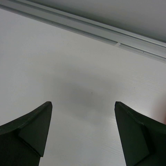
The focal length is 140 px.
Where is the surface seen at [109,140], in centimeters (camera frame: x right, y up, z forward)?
(6.9, -15.0, 34.7)

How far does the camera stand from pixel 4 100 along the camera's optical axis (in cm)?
40.7

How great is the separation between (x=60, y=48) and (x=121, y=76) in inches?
7.47

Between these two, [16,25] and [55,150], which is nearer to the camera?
[55,150]

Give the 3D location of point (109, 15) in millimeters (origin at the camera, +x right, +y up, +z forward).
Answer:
(72, 184, 373)

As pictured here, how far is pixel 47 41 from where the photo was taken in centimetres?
40.6

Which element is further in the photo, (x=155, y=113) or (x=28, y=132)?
(x=155, y=113)

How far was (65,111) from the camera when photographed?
1.227 feet

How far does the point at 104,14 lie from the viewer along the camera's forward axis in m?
0.378

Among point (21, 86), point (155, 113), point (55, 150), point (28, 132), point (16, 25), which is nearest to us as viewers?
point (28, 132)

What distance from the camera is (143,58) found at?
0.358m

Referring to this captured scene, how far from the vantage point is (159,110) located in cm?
33.7

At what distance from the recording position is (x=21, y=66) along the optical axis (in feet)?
1.348

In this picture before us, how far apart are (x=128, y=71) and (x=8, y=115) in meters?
0.366

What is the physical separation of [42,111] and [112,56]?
0.972ft

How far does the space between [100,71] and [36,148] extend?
29.4cm

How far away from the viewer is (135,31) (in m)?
0.390

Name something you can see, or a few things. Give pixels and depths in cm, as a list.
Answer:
- metal rail [110, 33]: 39.9 cm
